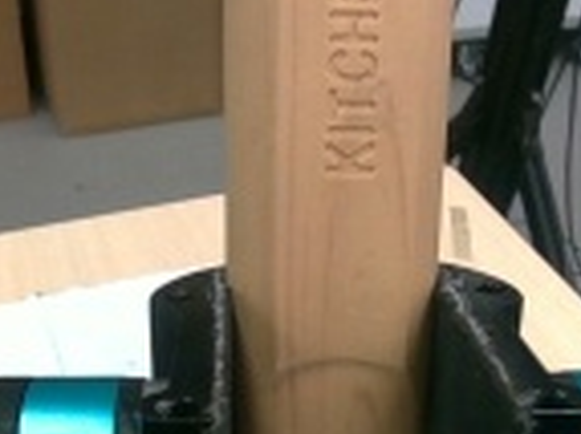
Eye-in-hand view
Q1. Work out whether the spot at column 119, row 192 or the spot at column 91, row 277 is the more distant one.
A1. spot at column 119, row 192

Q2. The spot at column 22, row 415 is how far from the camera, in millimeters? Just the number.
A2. 80

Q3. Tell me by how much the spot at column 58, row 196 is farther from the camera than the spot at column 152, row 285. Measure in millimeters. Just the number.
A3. 1218

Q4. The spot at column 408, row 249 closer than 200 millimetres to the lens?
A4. yes

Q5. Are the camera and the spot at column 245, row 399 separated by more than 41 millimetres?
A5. yes

